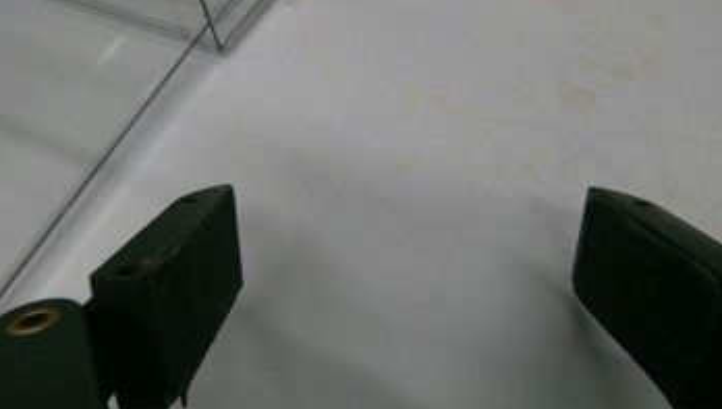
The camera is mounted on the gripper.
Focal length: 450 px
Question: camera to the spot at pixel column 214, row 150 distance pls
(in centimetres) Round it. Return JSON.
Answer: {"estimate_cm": 13}

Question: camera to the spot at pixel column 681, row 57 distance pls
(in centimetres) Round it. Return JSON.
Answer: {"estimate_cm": 15}

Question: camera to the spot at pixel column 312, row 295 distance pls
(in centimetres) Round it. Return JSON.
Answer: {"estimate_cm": 11}

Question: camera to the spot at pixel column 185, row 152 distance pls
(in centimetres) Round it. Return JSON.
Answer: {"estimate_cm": 13}

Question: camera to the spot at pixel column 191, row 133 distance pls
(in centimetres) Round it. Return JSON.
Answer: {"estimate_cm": 14}

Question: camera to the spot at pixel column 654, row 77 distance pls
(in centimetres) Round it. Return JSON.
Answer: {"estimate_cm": 14}

